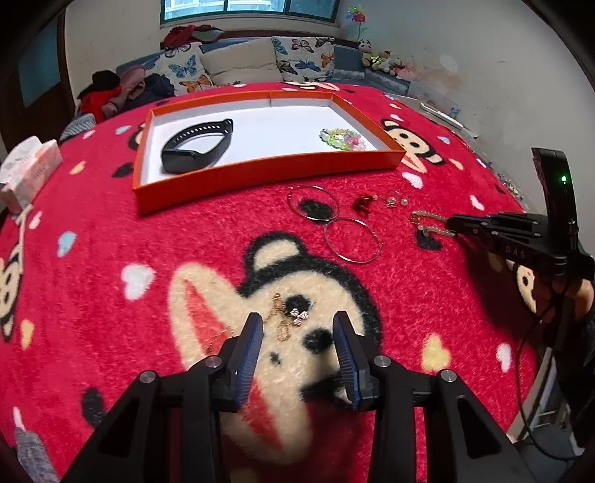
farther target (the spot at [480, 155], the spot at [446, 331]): the spot at [480, 155]
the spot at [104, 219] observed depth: 15.9 cm
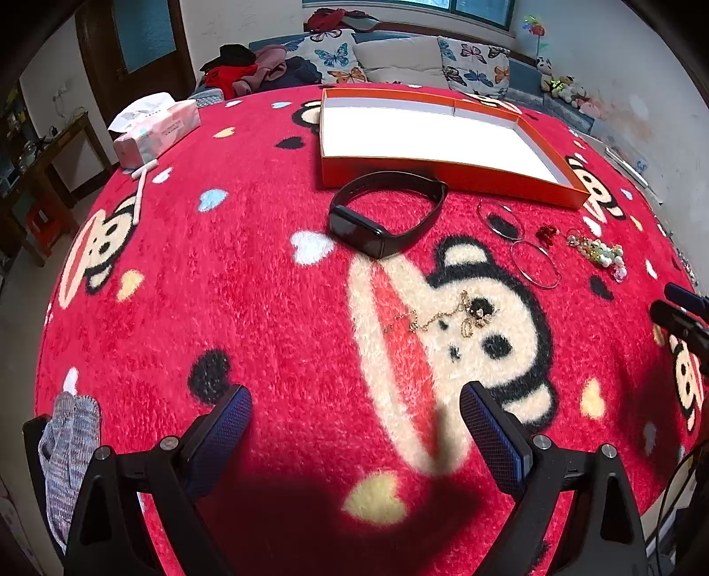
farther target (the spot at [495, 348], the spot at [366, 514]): the spot at [495, 348]
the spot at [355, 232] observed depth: 16.7 cm
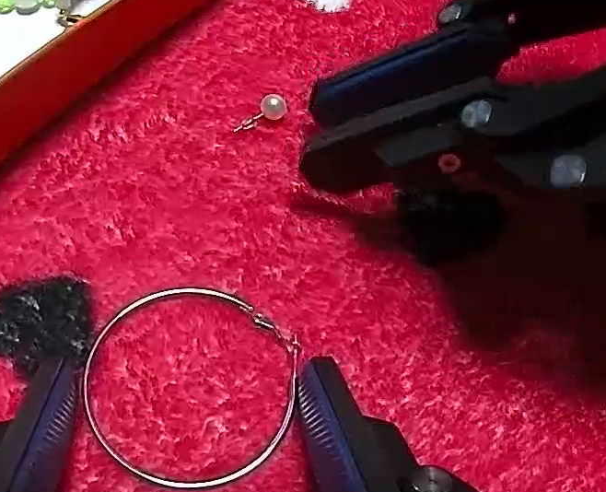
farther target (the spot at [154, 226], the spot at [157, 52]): the spot at [157, 52]
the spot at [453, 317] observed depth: 14.6 cm
